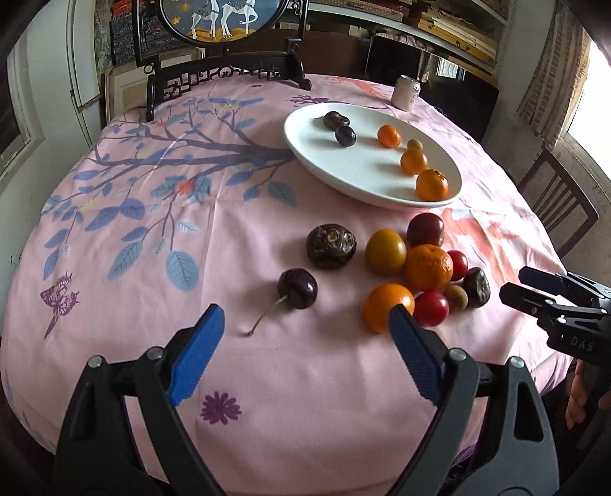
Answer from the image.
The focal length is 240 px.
Operator: Sweeping your eyes across from the left edge, would the red cherry tomato @ 431,310 be seen after or before the midpoint?
Robot: after
Operator: If I put my fingers on the left side of the dark brown fruit @ 329,245, from the camera's view, are they between the dark brown fruit @ 329,245 and the red cherry tomato @ 431,310?
Robot: no
Operator: If a hook dragged the dark stand @ 166,83 horizontally until it reached the nearer side edge of the picture, would it move left or right?
Robot: left
